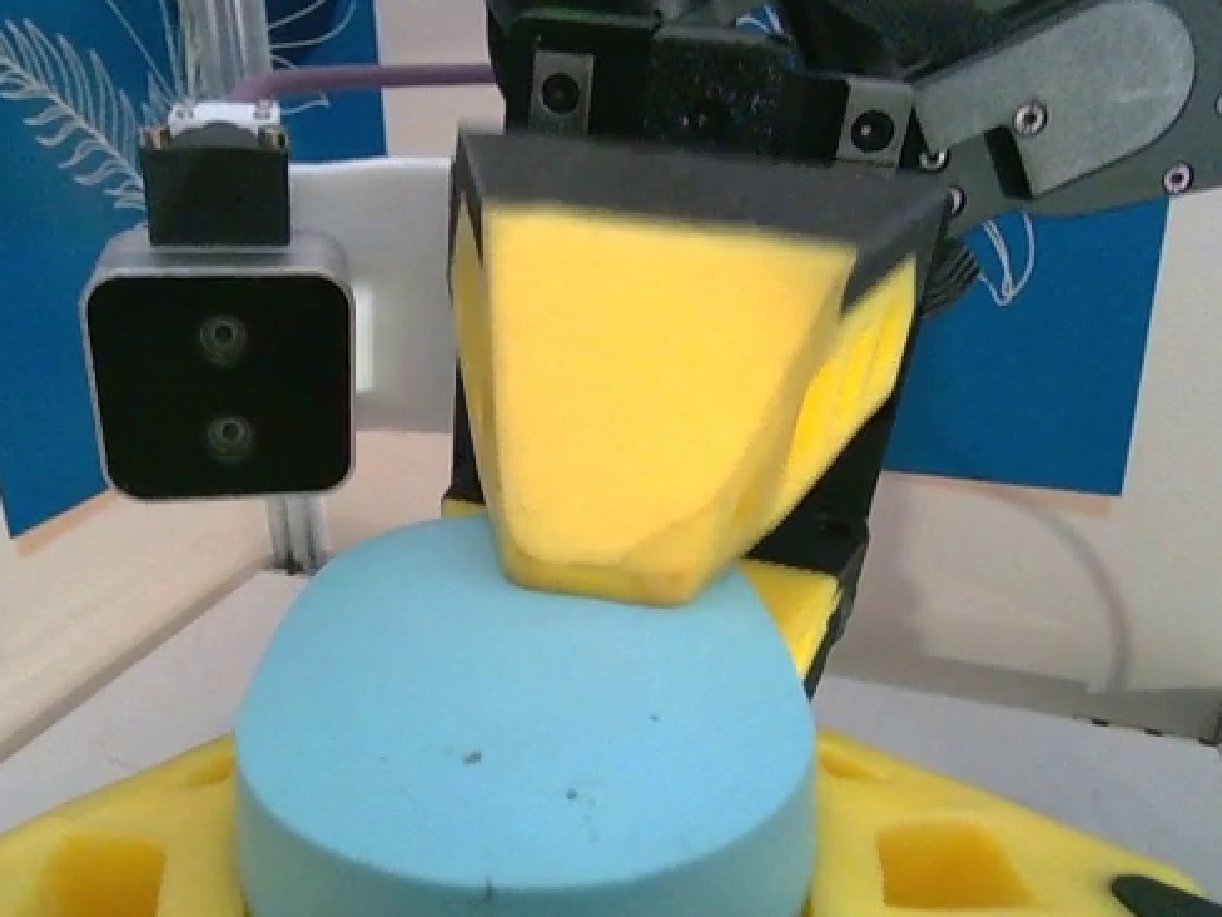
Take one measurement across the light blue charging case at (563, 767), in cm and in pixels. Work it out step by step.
Real size ≈ 3.8 cm
Endpoints: (239, 767), (812, 767)
Size in the image = 812 - 239 = 573 px
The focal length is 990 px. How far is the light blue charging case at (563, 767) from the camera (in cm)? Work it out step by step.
Distance = focal length × real size / size in the image = 990 × 3.8 / 573 = 6.6 cm
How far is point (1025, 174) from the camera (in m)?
0.191
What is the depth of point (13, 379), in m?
0.639
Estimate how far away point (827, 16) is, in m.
0.200
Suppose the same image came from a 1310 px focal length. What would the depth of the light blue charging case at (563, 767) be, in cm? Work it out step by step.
Distance = focal length × real size / size in the image = 1310 × 3.8 / 573 = 8.7 cm
